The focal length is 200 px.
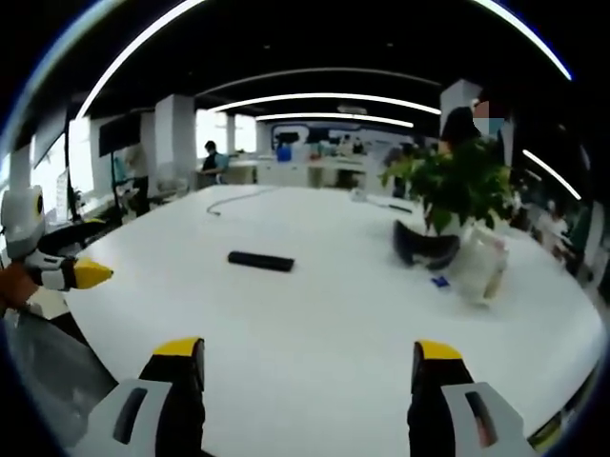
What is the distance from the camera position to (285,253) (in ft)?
1.549

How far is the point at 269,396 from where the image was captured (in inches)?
7.11

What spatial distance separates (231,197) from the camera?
951 mm

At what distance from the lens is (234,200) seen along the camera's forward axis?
2.948 feet

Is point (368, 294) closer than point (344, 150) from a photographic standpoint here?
Yes

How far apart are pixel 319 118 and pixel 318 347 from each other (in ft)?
17.983

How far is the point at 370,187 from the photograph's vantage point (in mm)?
2424

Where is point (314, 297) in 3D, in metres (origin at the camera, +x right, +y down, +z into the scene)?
(0.014, 0.092, 0.340)

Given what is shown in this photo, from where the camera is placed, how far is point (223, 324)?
10.82 inches

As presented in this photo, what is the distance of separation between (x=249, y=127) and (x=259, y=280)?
558.9 cm

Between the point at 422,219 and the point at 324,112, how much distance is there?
16.221 ft

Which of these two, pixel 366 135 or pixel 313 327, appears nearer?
pixel 313 327

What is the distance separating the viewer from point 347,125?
4.339m

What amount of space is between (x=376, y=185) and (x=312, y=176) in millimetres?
935

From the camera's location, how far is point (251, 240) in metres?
0.527

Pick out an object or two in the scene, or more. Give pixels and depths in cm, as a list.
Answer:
- table (315, 362): 22.8 cm
- remote (259, 261): 41.3 cm

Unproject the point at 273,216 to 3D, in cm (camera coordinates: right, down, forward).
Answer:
(-11.5, -9.7, 69.2)

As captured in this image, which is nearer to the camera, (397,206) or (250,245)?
(250,245)
